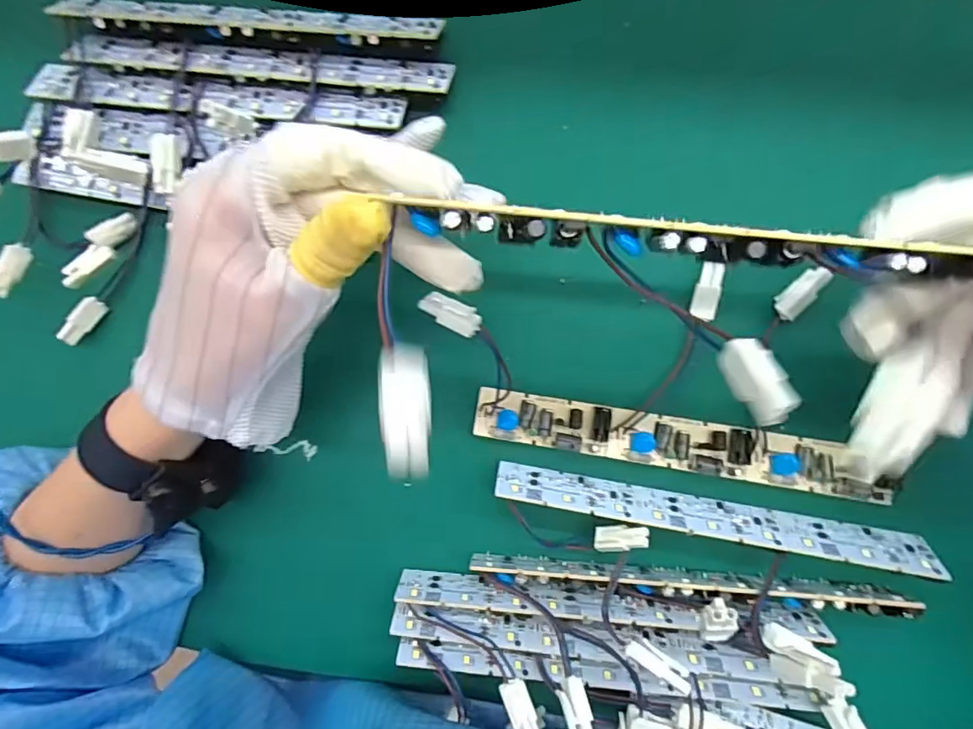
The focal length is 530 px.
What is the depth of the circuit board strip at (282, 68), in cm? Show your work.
Edges: (68, 50), (452, 80)
Physical size ≈ 18.4 cm
Size in pixels = √((452 - 68)² + (80 - 50)²) = 385 px
Depth = focal length × physical size / size in pixels = 530 × 18.4 / 385 = 25.3 cm
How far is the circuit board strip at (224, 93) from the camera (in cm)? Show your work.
Edges: (31, 81), (405, 115)
Physical size ≈ 18.3 cm
Size in pixels = √((405 - 31)² + (115 - 81)²) = 376 px
Depth = focal length × physical size / size in pixels = 530 × 18.3 / 376 = 25.8 cm
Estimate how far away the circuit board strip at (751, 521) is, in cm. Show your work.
Edges: (496, 478), (941, 561)
Physical size ≈ 20.7 cm
Size in pixels = √((941 - 496)² + (561 - 478)²) = 453 px
Depth = focal length × physical size / size in pixels = 530 × 20.7 / 453 = 24.2 cm
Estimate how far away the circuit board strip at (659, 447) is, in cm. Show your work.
Edges: (473, 412), (900, 484)
Physical size ≈ 20.2 cm
Size in pixels = √((900 - 473)² + (484 - 412)²) = 433 px
Depth = focal length × physical size / size in pixels = 530 × 20.2 / 433 = 24.7 cm
